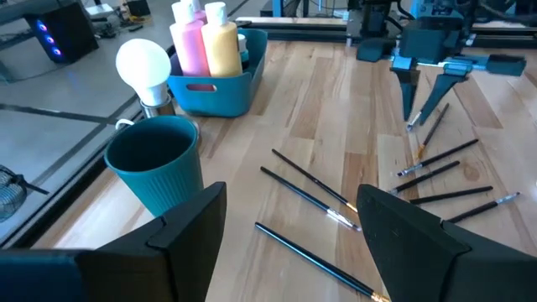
(1) Which half of the photo should I crop off to remove the pink bottle seen at (185,29), left or right?
Solution: Left.
(2) Suppose the image were accidentally flipped top-to-bottom. On which side of centre would the pink bottle seen at (185,29) then be, left or right?
Solution: Left.
(3) Would a sideways shift to the camera's left take the gripper toward or away from the yellow bottle seen at (219,30)?
Solution: Toward.
